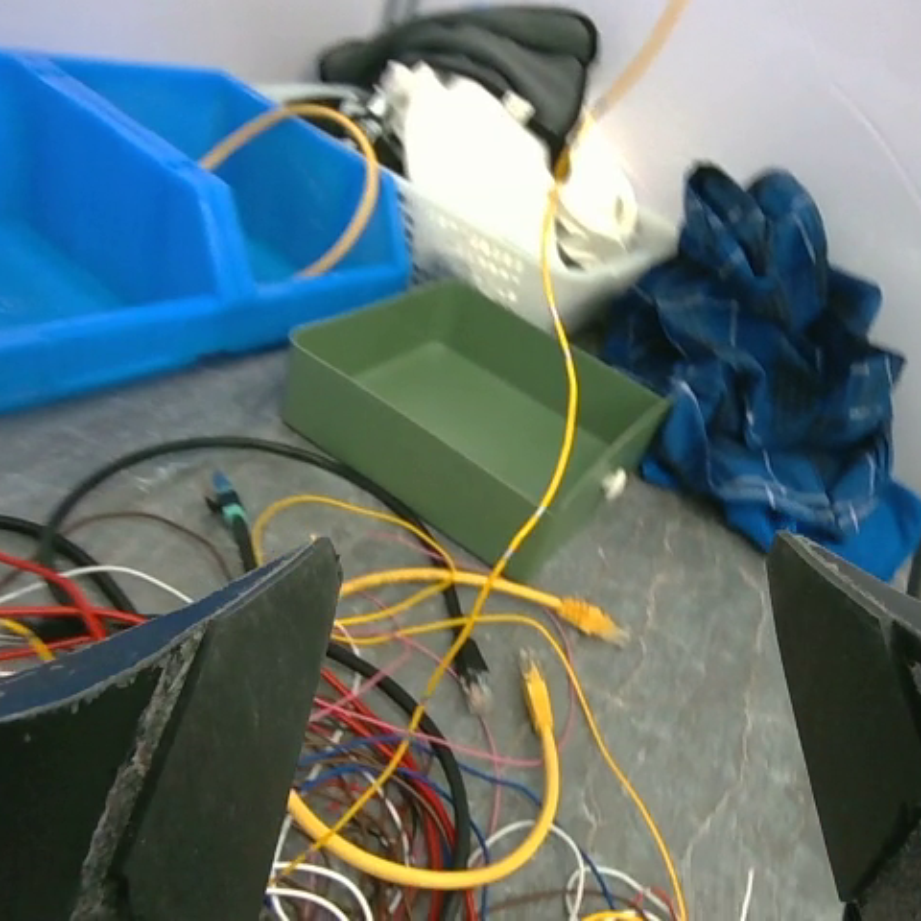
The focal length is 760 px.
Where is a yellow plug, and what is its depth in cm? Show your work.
Location: (578, 613)
Edge pixels: (563, 606), (627, 638)
Apparent size = sqrt((627 - 563)**2 + (638 - 606)**2) = 72 px
Actual size ~ 4.0 cm
Depth = focal length * actual size / apparent size = 760 * 4.0 / 72 = 42.2 cm
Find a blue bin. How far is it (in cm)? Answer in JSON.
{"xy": [100, 263], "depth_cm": 50.4}
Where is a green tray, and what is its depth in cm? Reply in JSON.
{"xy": [428, 388], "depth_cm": 55.5}
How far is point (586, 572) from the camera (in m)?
0.462
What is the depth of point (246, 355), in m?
0.508
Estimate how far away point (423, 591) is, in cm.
40.0
